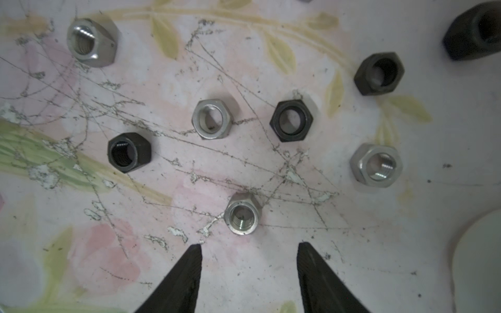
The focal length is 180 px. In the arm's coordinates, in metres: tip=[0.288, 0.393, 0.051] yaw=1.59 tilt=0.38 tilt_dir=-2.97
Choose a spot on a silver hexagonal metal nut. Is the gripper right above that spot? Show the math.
Silver hexagonal metal nut: pixel (242, 213)
Where the gripper would land: (250, 231)
Offset right in the image ≈ -0.006 m
Offset up in the image ≈ 0.008 m
Image right, in the arm's axes = (cos(yaw), sin(yaw)) = (cos(1.59), sin(1.59)) = (-0.019, 1.000)
Image up, in the arm's axes = (-sin(yaw), cos(yaw)) = (-1.000, -0.019)
Move = offset right × image right + offset up × image up = -0.006 × (-0.019, 1.000) + 0.008 × (-1.000, -0.019) = (-0.008, -0.006) m
Goal = tip + move = (0.288, 0.393) + (-0.008, -0.006) = (0.280, 0.387) m
Distance to move = √((-0.008)² + (-0.006)²) = 0.010 m
Lined up (within 0.02 m)? 0.010 < 0.02, so yes
